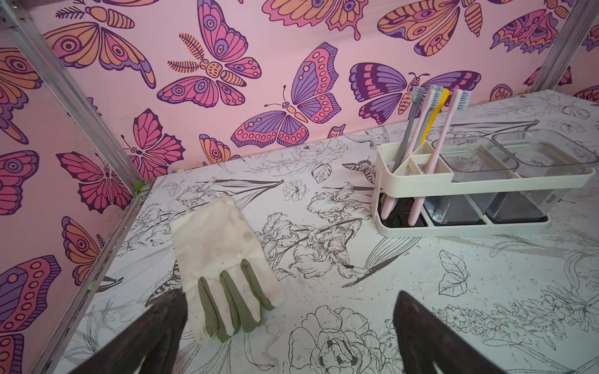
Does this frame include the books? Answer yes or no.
No

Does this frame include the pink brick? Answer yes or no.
No

Where in the image can you see a yellow toothbrush?
[437, 109]

How much distance separates the camera from the flat off-white fabric glove? (Unit: cm) Leave out the unit.
33.8

distance from camera to the surface at [522, 280]? (Unit: cm) Leave out the unit.
25.9

slim grey toothbrush visible? Answer yes or no.
Yes

The surface at [437, 266] and the surface at [285, 41]: distance? (Unit: cm) Leave out the unit.
49.1

Point to the floral line-drawing tabletop.
[356, 278]

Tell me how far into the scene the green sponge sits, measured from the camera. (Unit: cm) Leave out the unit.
No green sponge visible

